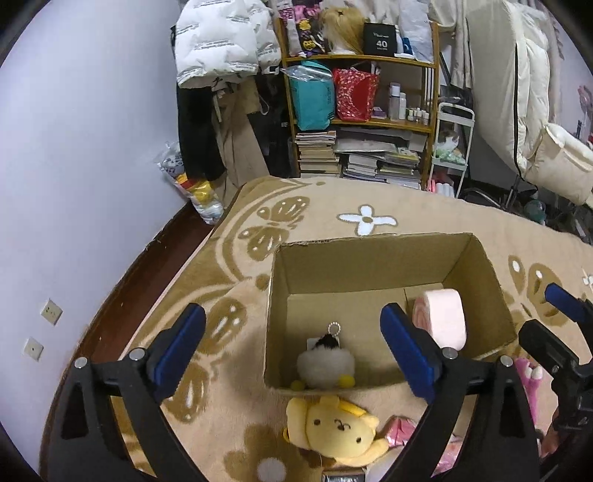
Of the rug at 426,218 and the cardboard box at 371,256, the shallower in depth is the cardboard box.
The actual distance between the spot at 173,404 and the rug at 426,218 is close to 54.3 centimetres.
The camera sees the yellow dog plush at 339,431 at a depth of 15.6 centimetres.
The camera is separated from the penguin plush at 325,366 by 20.0 centimetres.
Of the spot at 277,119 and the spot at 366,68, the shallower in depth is the spot at 366,68.
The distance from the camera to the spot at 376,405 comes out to 20.3 centimetres.
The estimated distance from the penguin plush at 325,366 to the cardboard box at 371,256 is 12.9 centimetres.
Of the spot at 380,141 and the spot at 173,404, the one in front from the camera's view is the spot at 173,404.
